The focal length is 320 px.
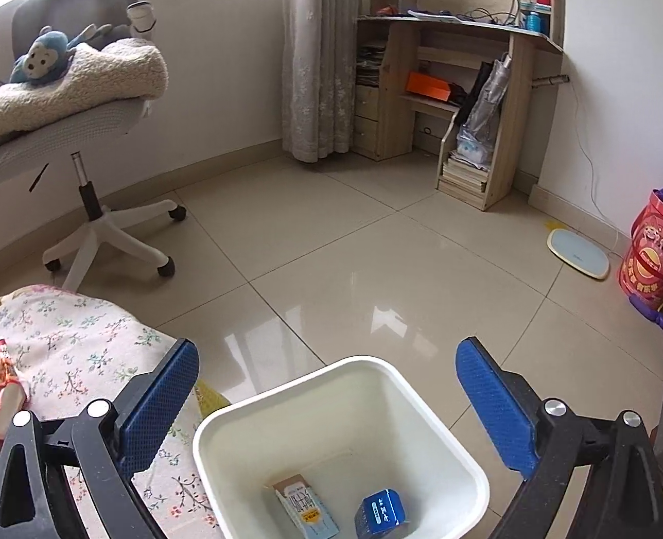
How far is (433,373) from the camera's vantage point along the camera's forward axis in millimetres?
619

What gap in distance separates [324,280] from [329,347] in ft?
0.699

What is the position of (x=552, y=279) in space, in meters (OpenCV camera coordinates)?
(0.694, 0.039, 0.826)

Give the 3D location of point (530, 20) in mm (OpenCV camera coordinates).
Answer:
(789, -958, 762)

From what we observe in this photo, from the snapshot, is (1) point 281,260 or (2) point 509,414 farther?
(1) point 281,260

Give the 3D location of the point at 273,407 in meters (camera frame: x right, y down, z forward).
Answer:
(-0.060, 0.145, 0.305)

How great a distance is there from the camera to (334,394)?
1.107 feet

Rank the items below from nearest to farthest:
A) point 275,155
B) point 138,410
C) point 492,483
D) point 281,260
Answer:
point 138,410
point 492,483
point 281,260
point 275,155

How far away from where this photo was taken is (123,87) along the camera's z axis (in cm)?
46.1

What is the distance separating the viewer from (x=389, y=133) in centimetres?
144.1

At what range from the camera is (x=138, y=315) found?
0.711 m

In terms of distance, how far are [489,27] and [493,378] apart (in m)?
1.160

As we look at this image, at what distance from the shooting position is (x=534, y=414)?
6.5cm

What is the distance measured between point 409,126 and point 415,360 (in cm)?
128.9

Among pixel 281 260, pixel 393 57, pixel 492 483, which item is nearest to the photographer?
pixel 492 483

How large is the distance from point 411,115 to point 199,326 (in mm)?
1410

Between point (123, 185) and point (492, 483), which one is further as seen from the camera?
point (123, 185)

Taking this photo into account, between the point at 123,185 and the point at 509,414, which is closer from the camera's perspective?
the point at 509,414

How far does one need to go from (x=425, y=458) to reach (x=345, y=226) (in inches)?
32.11

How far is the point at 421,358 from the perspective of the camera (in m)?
0.650

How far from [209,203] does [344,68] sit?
81.9cm

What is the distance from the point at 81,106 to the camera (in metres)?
0.429

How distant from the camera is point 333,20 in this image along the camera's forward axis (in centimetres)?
100.5
